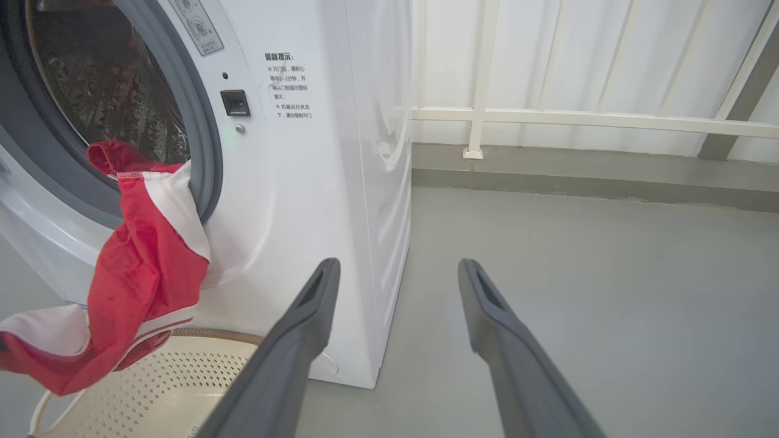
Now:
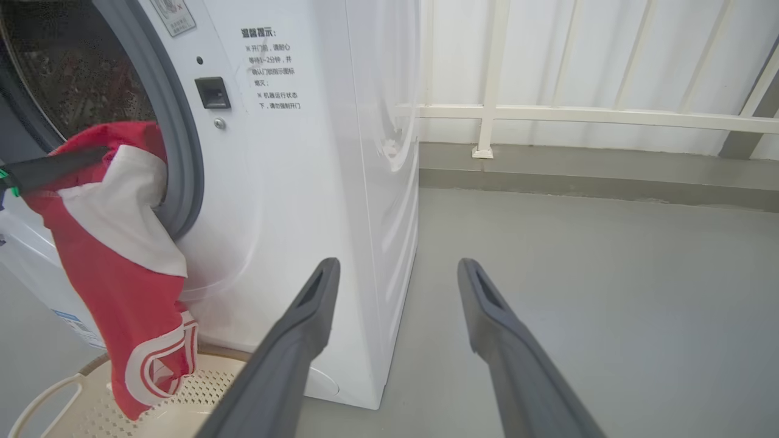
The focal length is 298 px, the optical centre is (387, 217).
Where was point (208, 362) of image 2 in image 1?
[216, 346]
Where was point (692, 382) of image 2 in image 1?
[662, 364]
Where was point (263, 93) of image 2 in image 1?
[280, 105]
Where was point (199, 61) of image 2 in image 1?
[225, 76]
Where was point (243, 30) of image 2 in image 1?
[266, 54]
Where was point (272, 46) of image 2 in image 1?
[290, 68]
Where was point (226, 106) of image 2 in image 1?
[247, 114]
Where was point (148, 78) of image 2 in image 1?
[177, 89]
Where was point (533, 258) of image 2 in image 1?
[519, 253]
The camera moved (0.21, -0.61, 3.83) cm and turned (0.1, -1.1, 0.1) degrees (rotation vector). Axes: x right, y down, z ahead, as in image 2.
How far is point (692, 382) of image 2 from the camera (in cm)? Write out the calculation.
Match in image 1: (662, 364)
Lens distortion: too large to triangulate
Depth ~ 41.6 cm
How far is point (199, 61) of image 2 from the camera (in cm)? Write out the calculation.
Match in image 1: (225, 76)
Lens distortion: small
With the camera's turn undone = (225, 76) rotated by (-0.1, 1.1, -0.1) degrees = (232, 78)
Shift in x = 232 - 199 = 33 px
Pixels from centre = 232 - 387 = -155 px
Depth = (focal length * move right - pixels from centre * move ahead) / shift = (298 * 0.21 - (-155) * 3.83) / 33 = (62.58 - (-593.65)) / 33 = 656.23 / 33 = 19.9 cm
